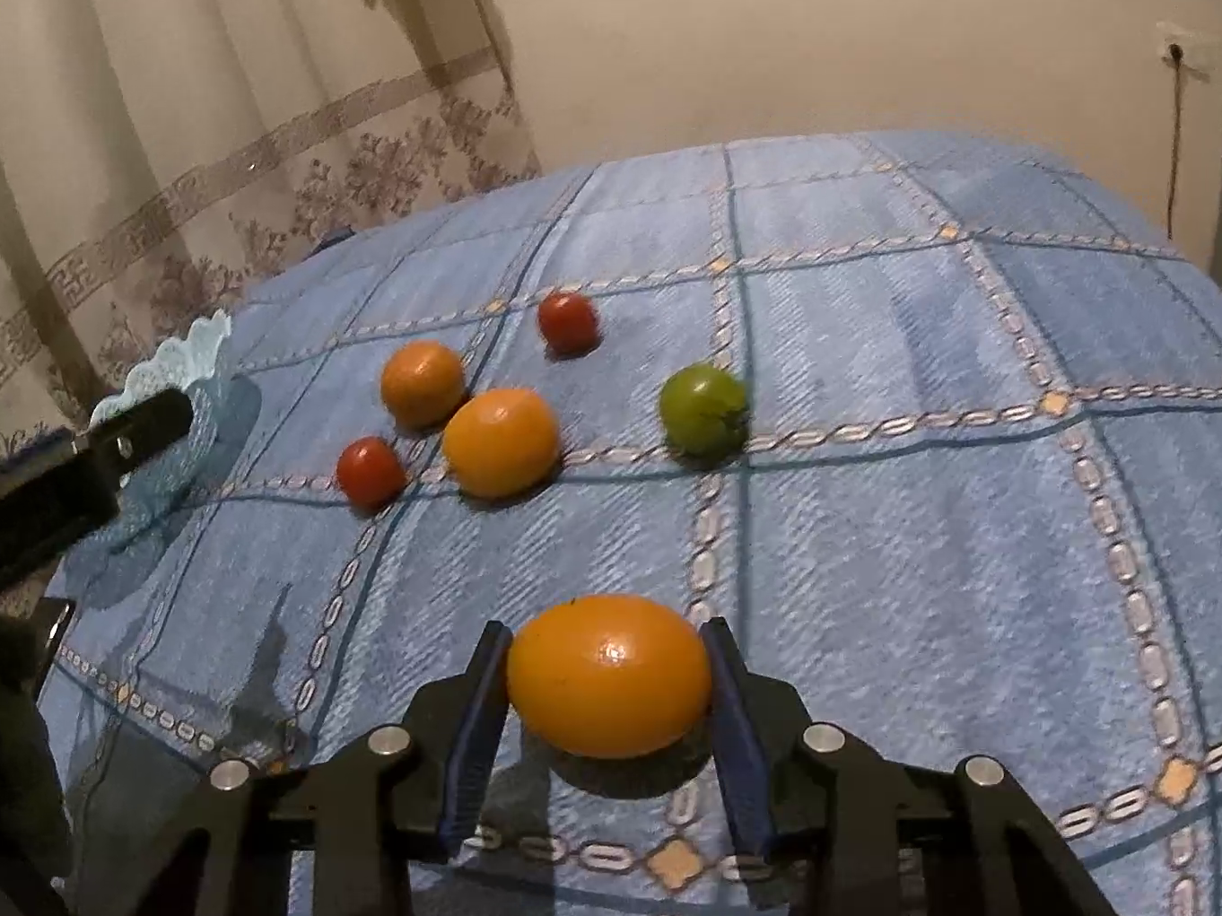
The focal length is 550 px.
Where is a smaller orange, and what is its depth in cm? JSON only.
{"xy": [423, 383], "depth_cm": 22.2}
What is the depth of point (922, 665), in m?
0.115
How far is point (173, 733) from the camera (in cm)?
15.6
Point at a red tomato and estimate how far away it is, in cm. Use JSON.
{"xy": [370, 473], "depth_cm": 20.1}
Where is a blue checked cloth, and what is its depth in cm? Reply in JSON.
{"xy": [924, 529], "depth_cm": 13.8}
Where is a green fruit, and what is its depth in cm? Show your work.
Pixel: (702, 407)
Opposite edges: (659, 414), (746, 414)
Apparent span = 746 - 659 = 87 px
Physical span ~ 2.8 cm
Depth = focal length * physical span / apparent span = 550 * 2.8 / 87 = 17.7 cm
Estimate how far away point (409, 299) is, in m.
0.340
